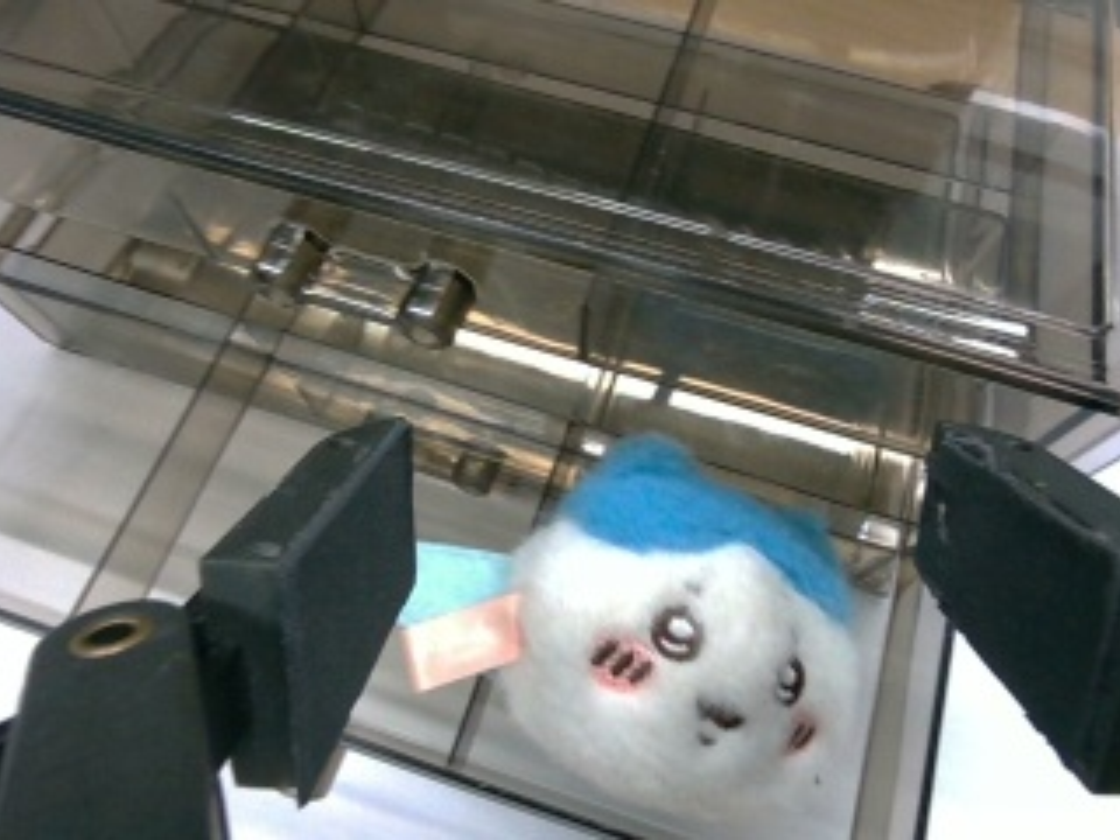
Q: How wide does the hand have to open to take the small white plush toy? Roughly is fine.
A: Approx. 56 millimeters.
